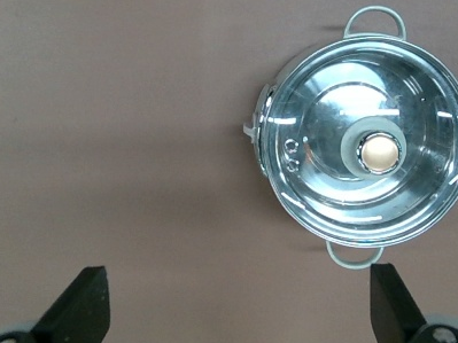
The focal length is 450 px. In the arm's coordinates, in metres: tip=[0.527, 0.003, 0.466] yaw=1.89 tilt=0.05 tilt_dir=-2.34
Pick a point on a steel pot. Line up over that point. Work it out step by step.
Steel pot: at (362, 129)
Going straight down, the gripper lands at: (264, 140)
Offset right in the picture ≈ 0.106 m
Offset up in the picture ≈ 0.017 m
Picture right, in the arm's axes = (cos(yaw), sin(yaw)) = (cos(1.89), sin(1.89)) = (-0.314, 0.949)
Picture up, in the arm's axes = (-sin(yaw), cos(yaw)) = (-0.949, -0.314)
Move = offset right * picture right + offset up * picture up = 0.106 * (-0.314, 0.949) + 0.017 * (-0.949, -0.314) = (-0.049, 0.095) m
Target = tip + move = (0.527, 0.003) + (-0.049, 0.095) = (0.478, 0.098) m
Distance to move = sqrt((-0.049)^2 + 0.095^2) = 0.107 m
Lined up already (within 0.02 m)? 0.107 >= 0.02, so no
